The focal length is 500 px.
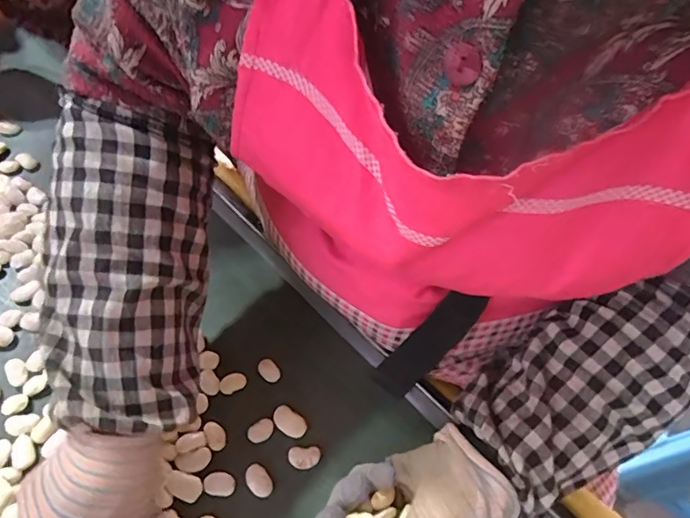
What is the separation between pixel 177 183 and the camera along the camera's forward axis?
0.325 meters

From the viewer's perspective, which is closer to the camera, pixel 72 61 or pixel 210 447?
pixel 72 61

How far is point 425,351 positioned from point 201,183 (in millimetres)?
206

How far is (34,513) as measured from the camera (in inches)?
12.02

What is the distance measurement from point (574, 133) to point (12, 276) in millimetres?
506

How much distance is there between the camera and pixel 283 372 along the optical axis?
44.7 centimetres

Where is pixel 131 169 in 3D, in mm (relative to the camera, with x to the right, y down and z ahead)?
(-133, -56, 311)

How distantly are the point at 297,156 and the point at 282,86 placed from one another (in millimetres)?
39

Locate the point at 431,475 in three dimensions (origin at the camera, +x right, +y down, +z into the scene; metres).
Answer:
(0.061, 0.152, 0.352)

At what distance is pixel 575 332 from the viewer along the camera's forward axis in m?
0.352

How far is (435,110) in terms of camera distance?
7.85 inches

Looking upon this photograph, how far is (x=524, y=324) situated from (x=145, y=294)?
284 mm

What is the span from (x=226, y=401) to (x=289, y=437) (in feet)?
0.205

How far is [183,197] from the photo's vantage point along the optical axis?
329 mm

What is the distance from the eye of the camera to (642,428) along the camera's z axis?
0.342 meters

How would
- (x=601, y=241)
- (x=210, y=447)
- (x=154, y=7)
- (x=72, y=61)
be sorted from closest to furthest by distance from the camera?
(x=601, y=241), (x=154, y=7), (x=72, y=61), (x=210, y=447)

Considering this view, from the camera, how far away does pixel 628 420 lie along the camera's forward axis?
342 mm

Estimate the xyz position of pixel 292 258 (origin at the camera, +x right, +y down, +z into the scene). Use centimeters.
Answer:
(-4.4, 0.0, 42.2)

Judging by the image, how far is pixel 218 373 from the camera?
44.1 centimetres

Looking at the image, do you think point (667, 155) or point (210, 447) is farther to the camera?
point (210, 447)

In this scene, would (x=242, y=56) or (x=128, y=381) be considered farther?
(x=128, y=381)

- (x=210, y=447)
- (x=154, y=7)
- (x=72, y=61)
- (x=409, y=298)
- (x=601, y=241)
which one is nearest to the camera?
(x=601, y=241)

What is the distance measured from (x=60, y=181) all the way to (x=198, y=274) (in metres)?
0.105
